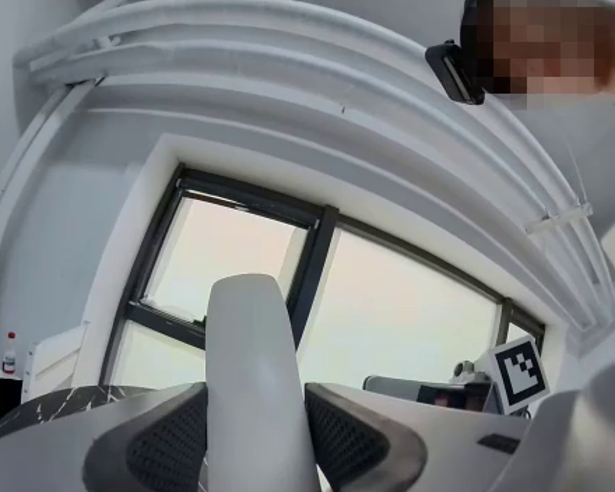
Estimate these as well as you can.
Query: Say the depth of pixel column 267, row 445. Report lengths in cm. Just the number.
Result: 6.7
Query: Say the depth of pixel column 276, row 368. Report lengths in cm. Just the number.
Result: 9.1
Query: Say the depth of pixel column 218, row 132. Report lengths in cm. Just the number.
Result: 91.9
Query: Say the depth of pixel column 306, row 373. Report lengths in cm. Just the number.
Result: 101.8
